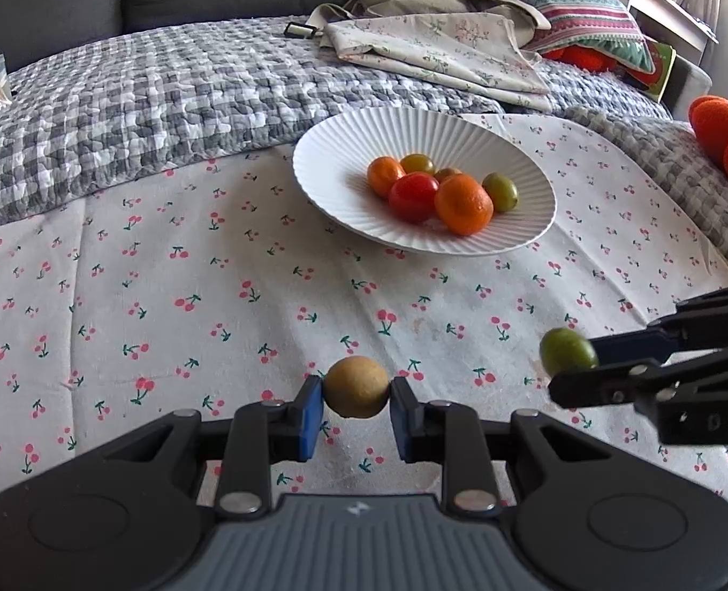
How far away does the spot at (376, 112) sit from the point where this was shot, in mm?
362 mm.
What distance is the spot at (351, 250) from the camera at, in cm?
28.3 cm.
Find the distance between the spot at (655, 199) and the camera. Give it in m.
0.365 m.
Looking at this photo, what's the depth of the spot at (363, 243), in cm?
28.9 cm.
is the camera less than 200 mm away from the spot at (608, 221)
No.
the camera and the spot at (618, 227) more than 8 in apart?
Yes.
